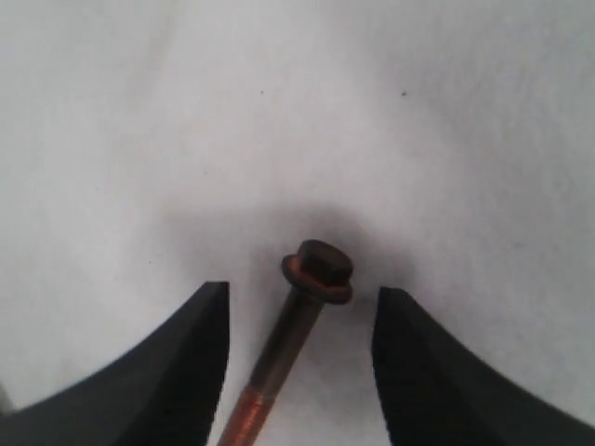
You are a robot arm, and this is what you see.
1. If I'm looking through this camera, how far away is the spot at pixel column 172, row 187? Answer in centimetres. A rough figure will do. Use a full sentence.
Along the camera's viewing axis, the spot at pixel column 172, row 187 is 15 centimetres out.
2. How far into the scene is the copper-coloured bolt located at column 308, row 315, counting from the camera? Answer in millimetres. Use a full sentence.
The distance from the camera to the copper-coloured bolt located at column 308, row 315 is 117 millimetres.
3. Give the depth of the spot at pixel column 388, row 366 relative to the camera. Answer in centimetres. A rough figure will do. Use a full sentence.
The spot at pixel column 388, row 366 sits 11 centimetres from the camera.
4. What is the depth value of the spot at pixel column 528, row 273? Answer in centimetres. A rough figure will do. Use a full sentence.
The z-distance from the camera to the spot at pixel column 528, row 273 is 11 centimetres.
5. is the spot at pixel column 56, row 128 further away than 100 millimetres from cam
yes
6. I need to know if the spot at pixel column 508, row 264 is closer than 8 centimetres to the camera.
no
